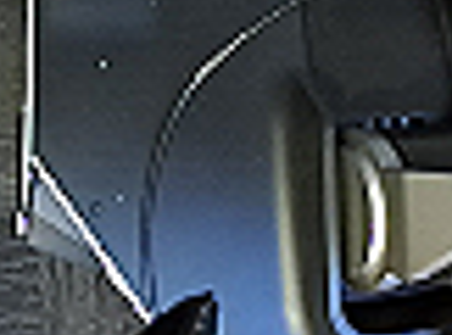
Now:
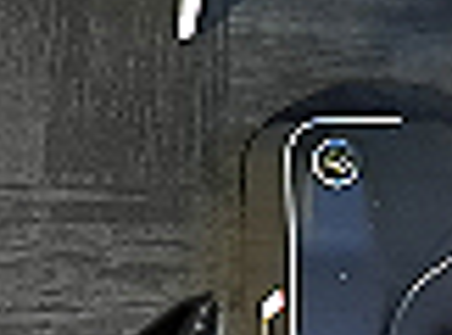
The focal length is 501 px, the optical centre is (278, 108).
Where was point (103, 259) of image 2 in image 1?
out of view
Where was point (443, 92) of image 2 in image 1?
out of view
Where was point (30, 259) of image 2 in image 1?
out of view
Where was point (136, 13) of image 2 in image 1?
out of view
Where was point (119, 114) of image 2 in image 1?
out of view
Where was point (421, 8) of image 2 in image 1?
out of view
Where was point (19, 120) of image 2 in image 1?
out of view
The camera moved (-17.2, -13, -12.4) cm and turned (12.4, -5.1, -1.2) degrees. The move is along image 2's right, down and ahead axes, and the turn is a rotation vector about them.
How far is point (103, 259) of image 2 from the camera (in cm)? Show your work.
Same point in image 1: out of view, so can't triangulate
Depth ≈ 74.2 cm
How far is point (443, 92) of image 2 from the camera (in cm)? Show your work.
Same point in image 1: out of view, so can't triangulate
Depth ≈ 97.3 cm
